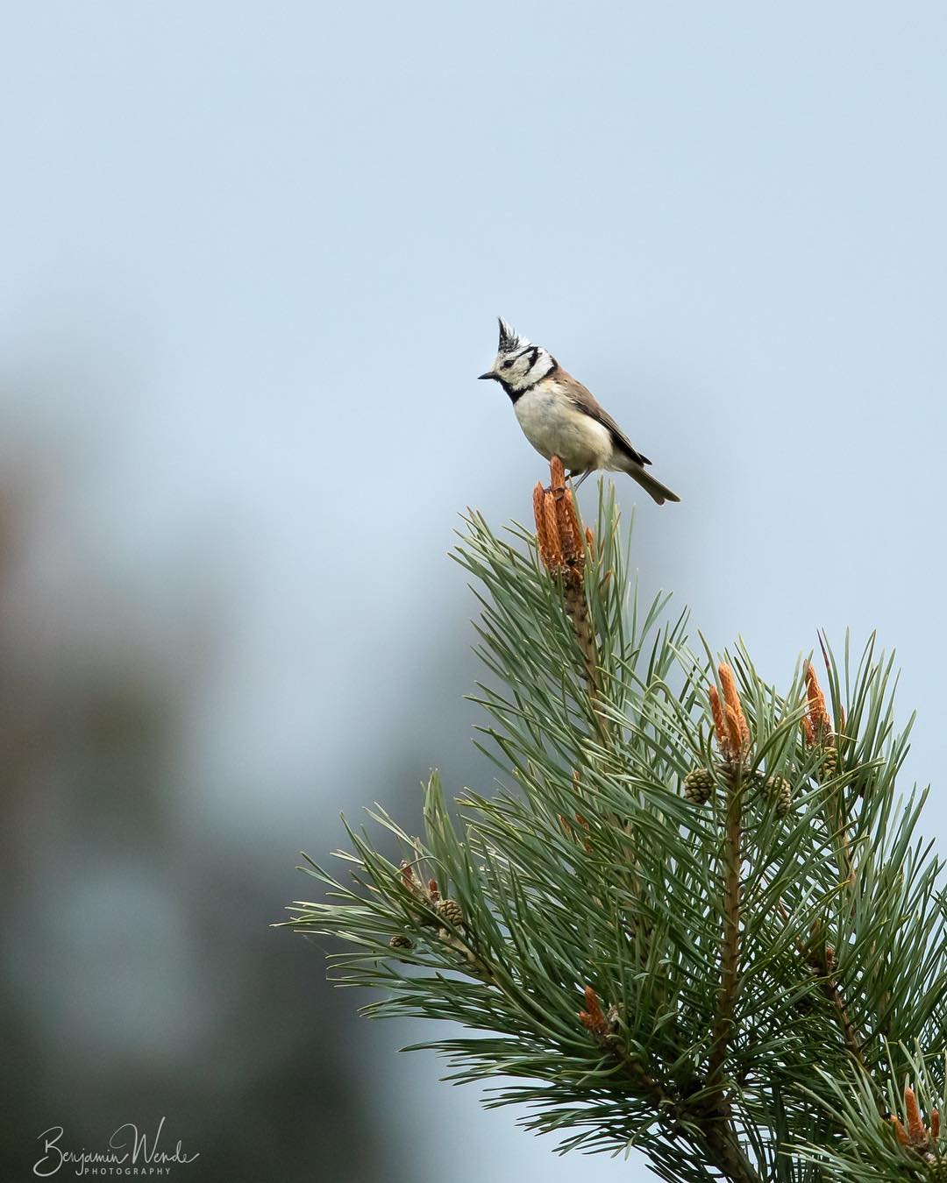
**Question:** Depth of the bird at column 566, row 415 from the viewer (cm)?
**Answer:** 93.0cm.

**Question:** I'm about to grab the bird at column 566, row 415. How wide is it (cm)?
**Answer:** 3.6cm.

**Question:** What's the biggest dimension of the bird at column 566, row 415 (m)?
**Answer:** 0.103m.

